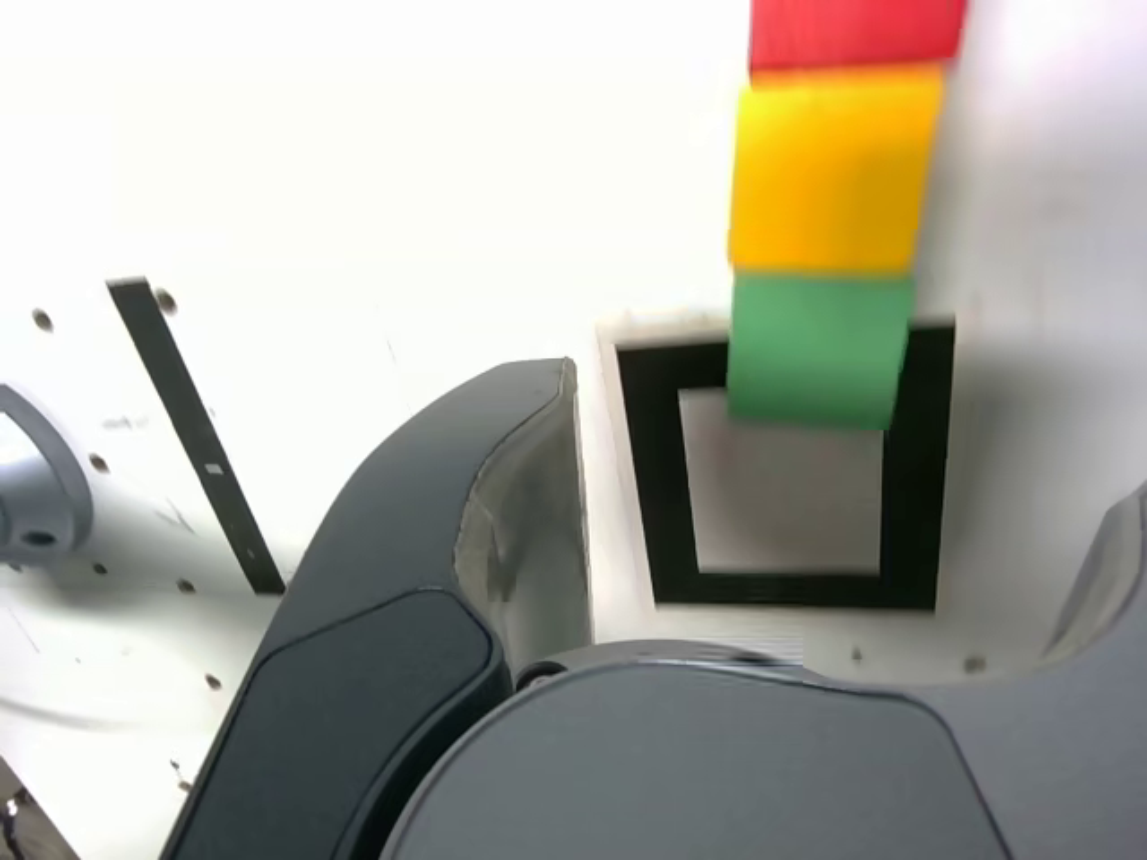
Operator: When the black strip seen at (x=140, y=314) is the comparison point, does the yellow cube seen at (x=834, y=144) sit closer to the camera or farther from it?
Robot: closer
Operator: in this photo, which way does the yellow cube seen at (x=834, y=144) have to slide to end up at the black strip: right or left?
Robot: left
Operator: Imagine someone sliding the black strip over to the green cube seen at (x=814, y=341). Right or left, in the image?
Robot: right
Operator: Which vertical direction in the image is the yellow cube seen at (x=834, y=144) from the black strip? Answer up or down.
Robot: up
Operator: Can you confirm whether the yellow cube seen at (x=834, y=144) is wider than 7 centimetres? (yes/no)
Robot: no
Operator: With the yellow cube seen at (x=834, y=144) as the fixed target, is the green cube seen at (x=814, y=341) moved down or up in the image?
Robot: up
Operator: Is the green cube seen at (x=814, y=341) too wide to fit in a gripper that opens to 9.9 centimetres? (yes/no)
Robot: no
